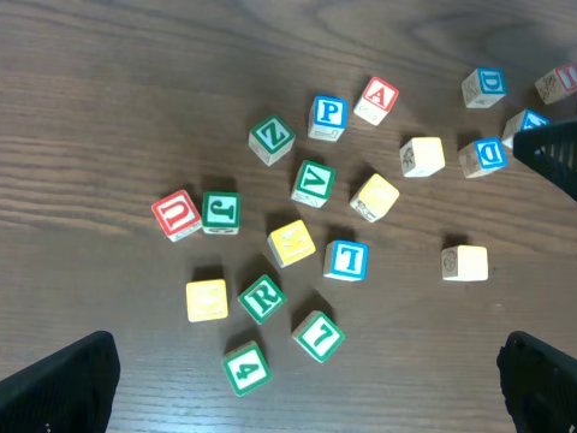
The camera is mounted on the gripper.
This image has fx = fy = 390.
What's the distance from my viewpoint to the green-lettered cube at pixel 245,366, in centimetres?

30.3 centimetres

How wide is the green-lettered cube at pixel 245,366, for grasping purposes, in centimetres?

3.0 centimetres

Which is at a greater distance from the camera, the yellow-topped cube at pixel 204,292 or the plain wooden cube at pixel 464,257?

the plain wooden cube

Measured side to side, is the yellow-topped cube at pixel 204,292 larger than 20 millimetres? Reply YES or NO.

YES

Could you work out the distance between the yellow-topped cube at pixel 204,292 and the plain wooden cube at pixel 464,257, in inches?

9.1 inches

